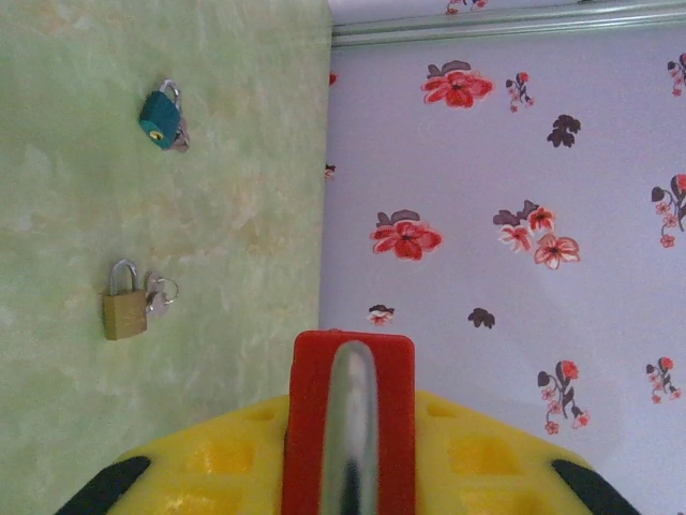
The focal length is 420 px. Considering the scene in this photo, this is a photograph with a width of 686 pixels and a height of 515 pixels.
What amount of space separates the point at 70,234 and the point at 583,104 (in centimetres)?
75.4

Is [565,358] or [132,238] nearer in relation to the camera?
[132,238]

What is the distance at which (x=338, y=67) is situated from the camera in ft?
2.521

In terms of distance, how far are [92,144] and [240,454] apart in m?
0.207

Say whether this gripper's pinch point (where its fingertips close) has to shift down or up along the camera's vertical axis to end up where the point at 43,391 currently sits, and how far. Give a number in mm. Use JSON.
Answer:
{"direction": "down", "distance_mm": 31}

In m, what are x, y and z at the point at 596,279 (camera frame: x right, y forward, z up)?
(0.402, 0.663, -0.035)

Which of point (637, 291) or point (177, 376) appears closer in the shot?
point (177, 376)

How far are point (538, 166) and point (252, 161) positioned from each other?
0.501 metres

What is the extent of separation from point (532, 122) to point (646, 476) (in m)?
0.576

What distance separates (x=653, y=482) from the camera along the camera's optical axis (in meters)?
0.625

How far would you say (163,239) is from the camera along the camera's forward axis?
0.275 metres

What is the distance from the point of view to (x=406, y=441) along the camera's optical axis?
65 millimetres

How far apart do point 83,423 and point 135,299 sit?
0.066 m

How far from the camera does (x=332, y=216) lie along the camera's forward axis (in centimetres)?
74.8

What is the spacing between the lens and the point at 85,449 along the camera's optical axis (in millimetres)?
213

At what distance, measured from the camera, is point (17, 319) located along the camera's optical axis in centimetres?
17.6

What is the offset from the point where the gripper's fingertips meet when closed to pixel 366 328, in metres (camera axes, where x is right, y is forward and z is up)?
(0.038, 0.625, -0.092)

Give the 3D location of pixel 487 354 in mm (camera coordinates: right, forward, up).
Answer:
(235, 684, -159)

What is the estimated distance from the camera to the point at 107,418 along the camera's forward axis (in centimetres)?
22.8

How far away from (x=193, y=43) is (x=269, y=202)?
0.185 m

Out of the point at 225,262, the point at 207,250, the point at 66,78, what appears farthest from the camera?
the point at 225,262

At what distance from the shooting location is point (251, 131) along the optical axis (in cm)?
40.6

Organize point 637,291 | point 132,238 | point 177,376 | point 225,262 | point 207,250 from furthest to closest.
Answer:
point 637,291
point 225,262
point 207,250
point 177,376
point 132,238

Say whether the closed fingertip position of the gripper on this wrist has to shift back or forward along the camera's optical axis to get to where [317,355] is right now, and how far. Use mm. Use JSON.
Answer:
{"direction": "back", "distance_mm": 26}

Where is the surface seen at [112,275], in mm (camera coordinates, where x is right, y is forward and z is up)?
(-125, 227, -10)

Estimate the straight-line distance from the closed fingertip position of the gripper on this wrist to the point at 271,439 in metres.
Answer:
0.029

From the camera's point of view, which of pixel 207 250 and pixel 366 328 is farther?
pixel 366 328
